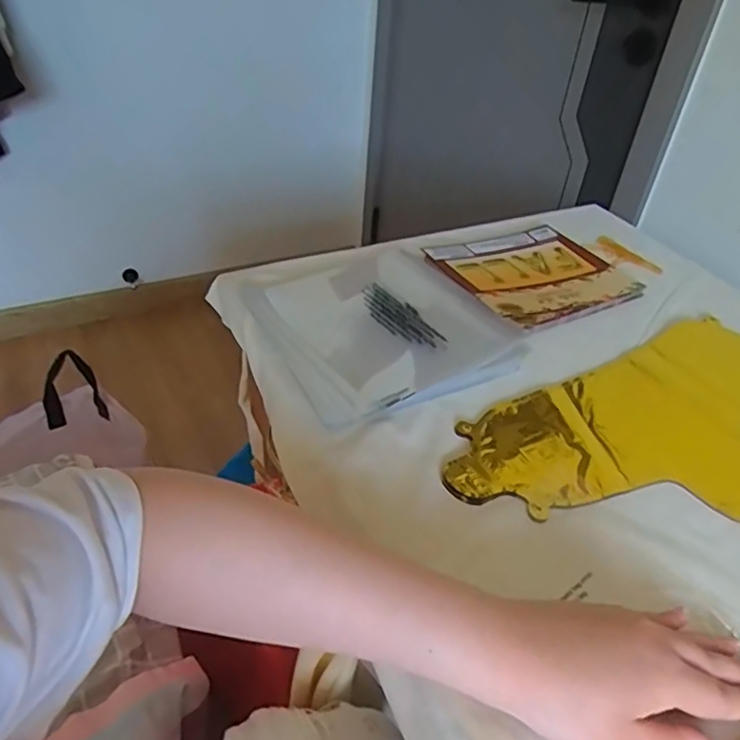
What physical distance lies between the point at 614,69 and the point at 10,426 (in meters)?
1.234

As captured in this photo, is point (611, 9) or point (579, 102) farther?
point (579, 102)

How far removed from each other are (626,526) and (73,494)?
36.8 cm

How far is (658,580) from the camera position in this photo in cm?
41.4

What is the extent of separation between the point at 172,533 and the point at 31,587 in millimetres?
77

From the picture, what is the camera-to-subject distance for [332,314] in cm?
60.2

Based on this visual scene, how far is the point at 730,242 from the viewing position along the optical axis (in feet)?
3.221

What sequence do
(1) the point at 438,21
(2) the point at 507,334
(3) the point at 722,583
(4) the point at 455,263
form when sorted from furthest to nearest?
(1) the point at 438,21 > (4) the point at 455,263 > (2) the point at 507,334 > (3) the point at 722,583

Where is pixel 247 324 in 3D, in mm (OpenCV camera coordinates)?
(-121, -45, 598)

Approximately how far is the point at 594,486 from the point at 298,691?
35.4 centimetres

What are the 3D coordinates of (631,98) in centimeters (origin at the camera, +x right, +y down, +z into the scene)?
(44.0, -45.8, 102.2)

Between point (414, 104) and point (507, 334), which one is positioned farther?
point (414, 104)

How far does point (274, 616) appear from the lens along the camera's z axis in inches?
13.33

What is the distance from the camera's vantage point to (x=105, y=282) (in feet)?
6.169

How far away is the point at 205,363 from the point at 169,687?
130.6cm

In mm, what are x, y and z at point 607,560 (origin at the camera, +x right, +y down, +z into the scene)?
(165, 132, 421)

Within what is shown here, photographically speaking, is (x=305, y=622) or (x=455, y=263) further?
(x=455, y=263)

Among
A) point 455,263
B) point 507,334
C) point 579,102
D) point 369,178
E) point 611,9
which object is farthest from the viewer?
point 369,178

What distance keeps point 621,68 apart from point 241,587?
1.068 metres

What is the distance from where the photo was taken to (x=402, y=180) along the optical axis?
192.5cm

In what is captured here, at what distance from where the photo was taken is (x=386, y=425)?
500 mm

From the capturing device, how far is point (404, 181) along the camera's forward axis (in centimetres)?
192.8

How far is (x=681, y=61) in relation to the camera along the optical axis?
932 mm
